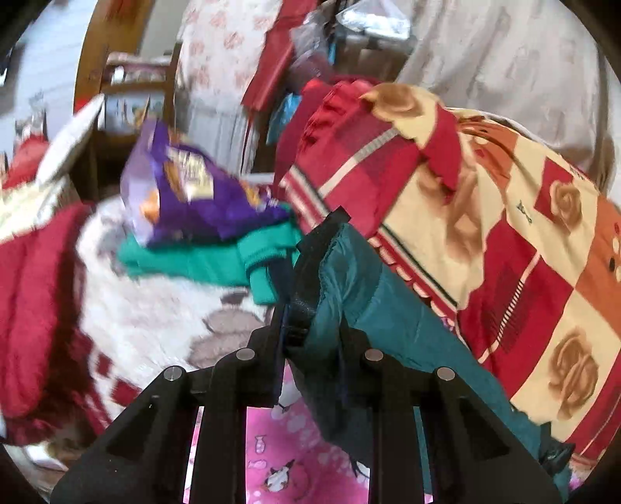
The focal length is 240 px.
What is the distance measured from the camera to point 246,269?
26.0 cm

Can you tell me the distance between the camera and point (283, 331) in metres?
0.092

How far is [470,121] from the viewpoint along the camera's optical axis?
1.432 feet

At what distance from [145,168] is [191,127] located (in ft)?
3.146

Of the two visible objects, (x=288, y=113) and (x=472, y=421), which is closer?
(x=472, y=421)

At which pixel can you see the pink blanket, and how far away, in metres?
(295, 446), 0.190 metres

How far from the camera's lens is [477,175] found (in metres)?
0.300

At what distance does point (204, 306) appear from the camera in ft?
0.737

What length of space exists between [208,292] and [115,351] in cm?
12.1

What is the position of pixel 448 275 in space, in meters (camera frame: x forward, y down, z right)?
(0.279, 0.028, 0.188)

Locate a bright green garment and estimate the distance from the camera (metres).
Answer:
(194, 260), 0.239 metres

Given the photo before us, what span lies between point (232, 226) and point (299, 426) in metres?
0.230

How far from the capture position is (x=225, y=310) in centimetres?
23.2

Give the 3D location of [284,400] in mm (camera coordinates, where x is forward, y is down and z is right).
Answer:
(199, 141, -23)

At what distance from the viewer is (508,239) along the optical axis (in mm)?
337

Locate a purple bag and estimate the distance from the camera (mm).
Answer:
[186, 202], 216 mm

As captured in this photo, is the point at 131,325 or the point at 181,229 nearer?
the point at 131,325

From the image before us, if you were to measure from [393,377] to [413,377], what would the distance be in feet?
0.039

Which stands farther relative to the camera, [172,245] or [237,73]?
[237,73]

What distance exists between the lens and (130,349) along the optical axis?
0.167 m
